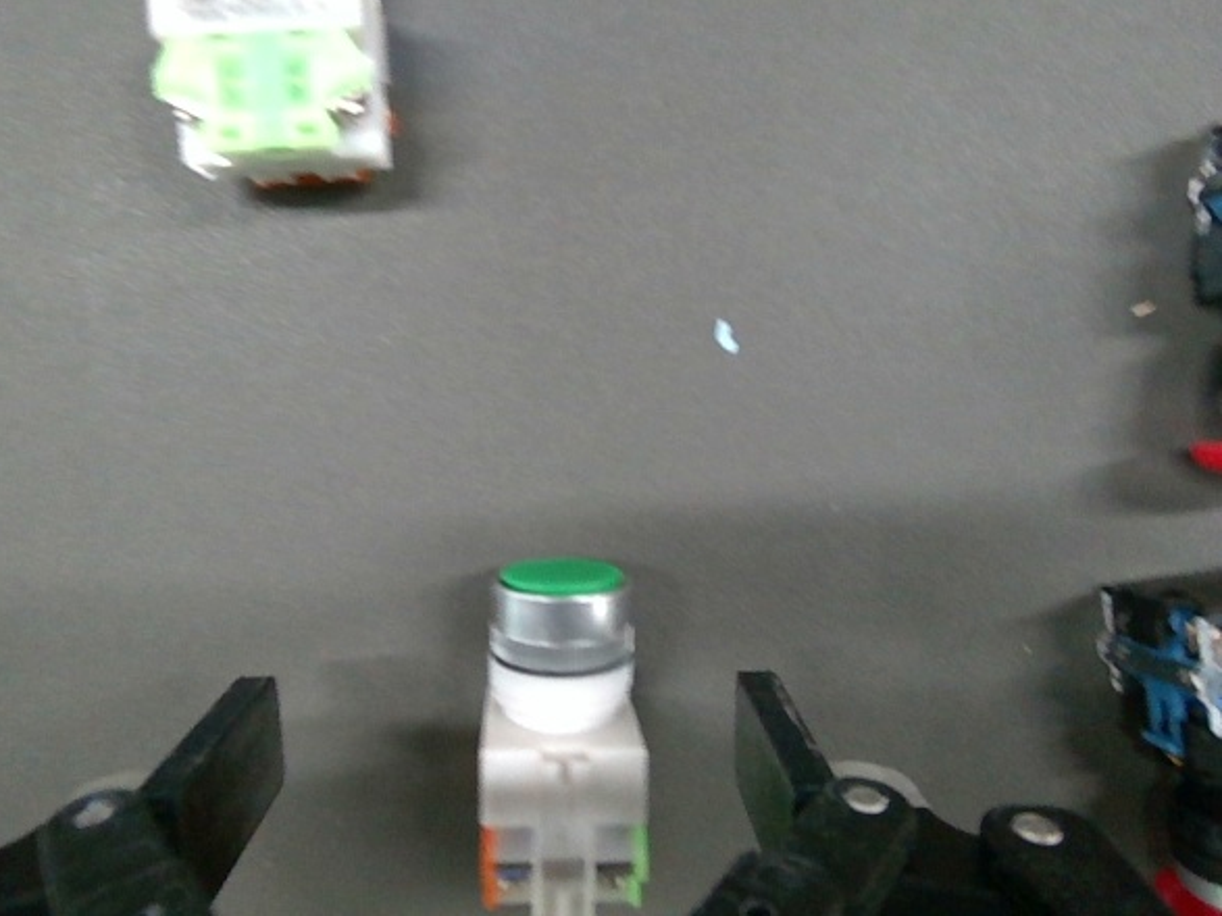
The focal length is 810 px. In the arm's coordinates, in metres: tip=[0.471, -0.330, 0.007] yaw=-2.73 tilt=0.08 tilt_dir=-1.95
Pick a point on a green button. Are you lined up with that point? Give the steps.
Green button: pixel (558, 740)
Spot straight below the gripper: (511, 730)
Gap right in the picture: about 0.009 m
Gap up in the picture: about 0.004 m
Picture right, in the arm's axes = (cos(yaw), sin(yaw)) = (cos(-2.73), sin(-2.73)) = (-0.916, -0.400)
Picture up, in the arm's axes = (-sin(yaw), cos(yaw)) = (0.400, -0.916)
Move = gap right * picture right + gap up * picture up = 0.009 * (-0.916, -0.400) + 0.004 * (0.400, -0.916) = (-0.007, -0.007) m
Goal = tip + move = (0.471, -0.330) + (-0.007, -0.007) = (0.464, -0.337) m
Length of the move = sqrt((-0.007)^2 + (-0.007)^2) = 0.010 m
Lined up (within 0.02 m)? 0.010 < 0.02, so yes
